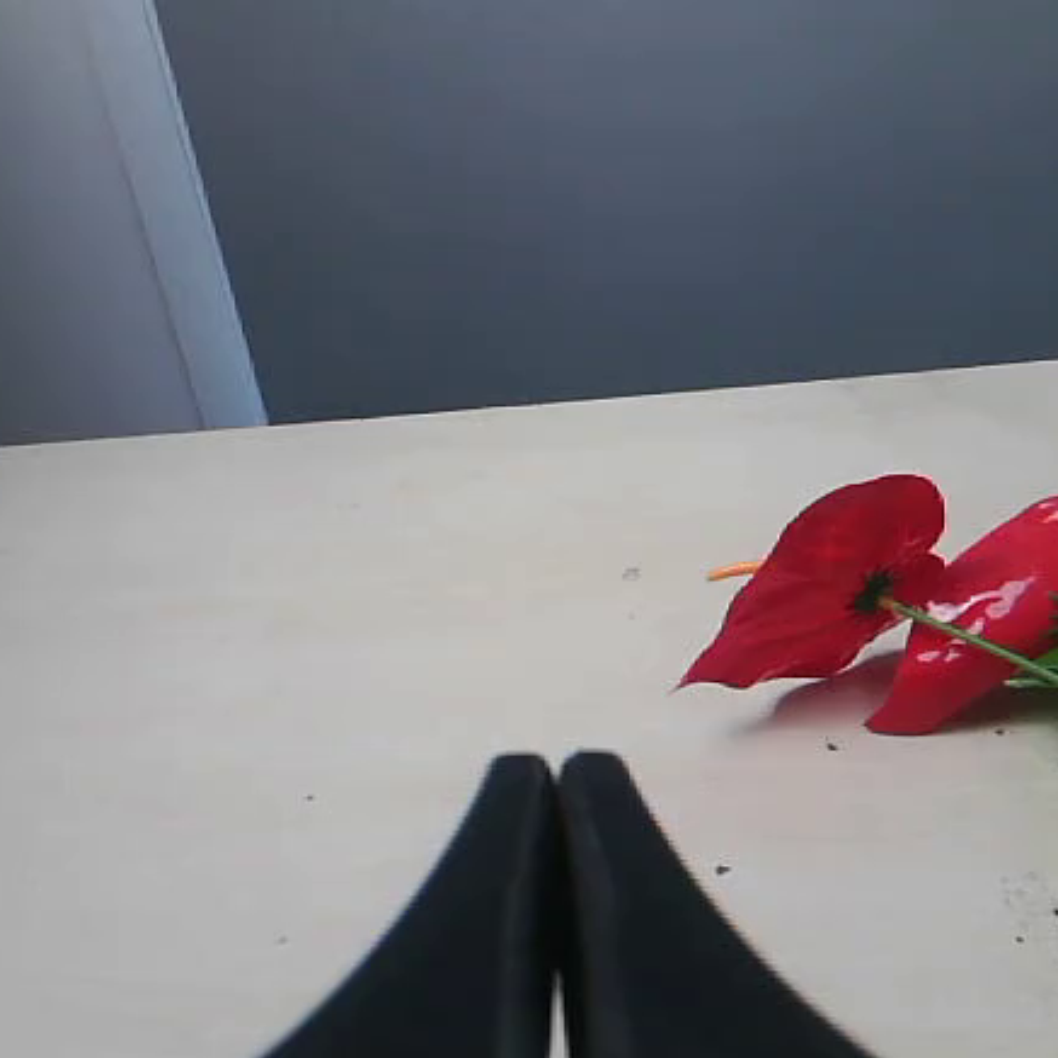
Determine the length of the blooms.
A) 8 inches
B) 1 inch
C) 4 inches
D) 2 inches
C)
